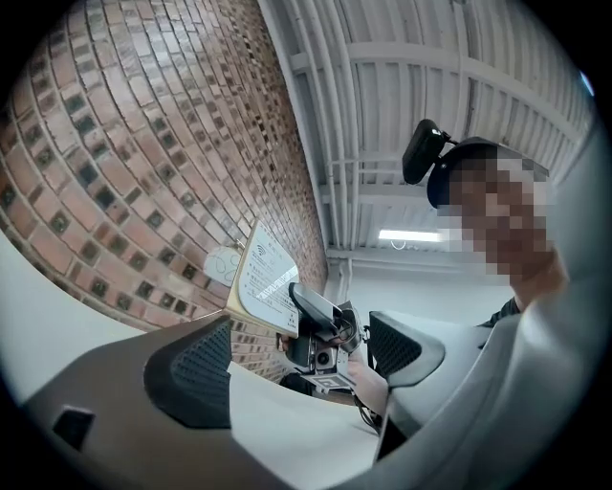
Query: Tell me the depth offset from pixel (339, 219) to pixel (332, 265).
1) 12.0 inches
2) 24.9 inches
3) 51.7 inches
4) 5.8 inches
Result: 3) 51.7 inches
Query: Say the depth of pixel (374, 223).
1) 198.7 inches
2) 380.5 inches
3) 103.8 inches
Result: 3) 103.8 inches
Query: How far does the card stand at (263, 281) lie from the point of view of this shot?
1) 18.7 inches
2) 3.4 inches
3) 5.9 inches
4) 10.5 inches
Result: 3) 5.9 inches
